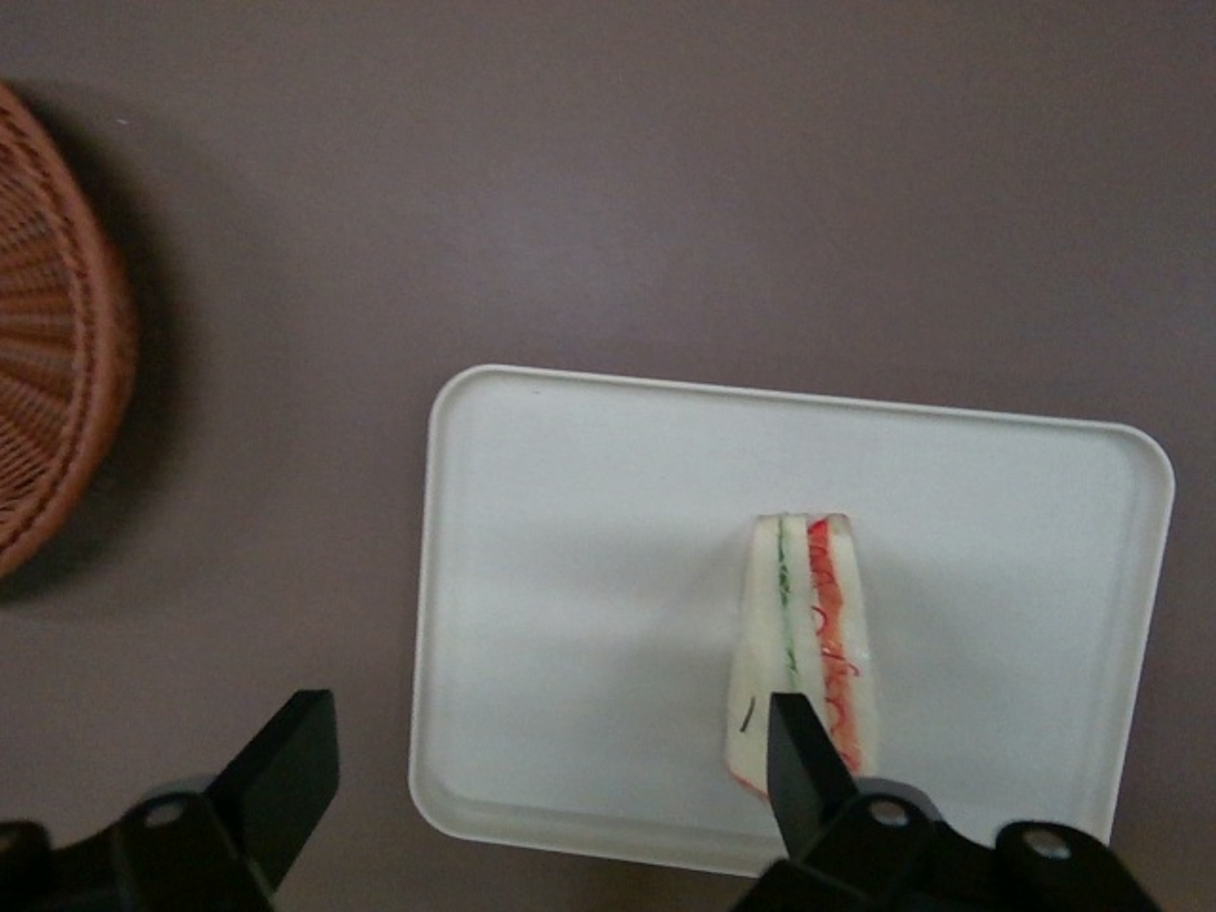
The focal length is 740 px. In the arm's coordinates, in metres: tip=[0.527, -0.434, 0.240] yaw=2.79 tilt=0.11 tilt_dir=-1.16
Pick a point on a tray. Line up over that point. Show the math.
Tray: pixel (572, 572)
Going straight down, the gripper lands at: (622, 527)
Gap right in the image ~ -0.027 m
Gap up in the image ~ -0.026 m
Image right, in the arm's axes = (cos(yaw), sin(yaw)) = (cos(2.79), sin(2.79)) = (-0.939, 0.344)
Image up, in the arm's axes = (-sin(yaw), cos(yaw)) = (-0.344, -0.939)
Move = gap right * image right + gap up * image up = -0.027 * (-0.939, 0.344) + (-0.026) * (-0.344, -0.939) = (0.034, 0.015) m
Target = tip + move = (0.527, -0.434) + (0.034, 0.015) = (0.561, -0.419) m
Length of the move = sqrt(0.034**2 + 0.015**2) = 0.037 m
Lined up before the move (within 0.02 m)? 0.037 >= 0.02, so no
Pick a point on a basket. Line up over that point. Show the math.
Basket: pixel (48, 379)
Going straight down, the gripper lands at: (622, 527)
Gap right in the image ~ -0.308 m
Gap up in the image ~ 0.081 m
Image right, in the arm's axes = (cos(yaw), sin(yaw)) = (cos(2.79), sin(2.79)) = (-0.939, 0.344)
Image up, in the arm's axes = (-sin(yaw), cos(yaw)) = (-0.344, -0.939)
Move = gap right * image right + gap up * image up = -0.308 * (-0.939, 0.344) + 0.081 * (-0.344, -0.939) = (0.261, -0.182) m
Target = tip + move = (0.527, -0.434) + (0.261, -0.182) = (0.788, -0.616) m
Length of the move = sqrt(0.261**2 + (-0.182)**2) = 0.318 m
Lined up before the move (within 0.02 m)? 0.318 >= 0.02, so no
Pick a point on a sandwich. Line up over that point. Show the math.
Sandwich: pixel (808, 646)
Going straight down, the gripper lands at: (622, 527)
Gap right in the image ~ 0.090 m
Gap up in the image ~ -0.047 m
Image right, in the arm's axes = (cos(yaw), sin(yaw)) = (cos(2.79), sin(2.79)) = (-0.939, 0.344)
Image up, in the arm's axes = (-sin(yaw), cos(yaw)) = (-0.344, -0.939)
Move = gap right * image right + gap up * image up = 0.090 * (-0.939, 0.344) + (-0.047) * (-0.344, -0.939) = (-0.068, 0.075) m
Target = tip + move = (0.527, -0.434) + (-0.068, 0.075) = (0.459, -0.359) m
Length of the move = sqrt((-0.068)**2 + 0.075**2) = 0.101 m
Lined up before the move (within 0.02 m)? 0.101 >= 0.02, so no
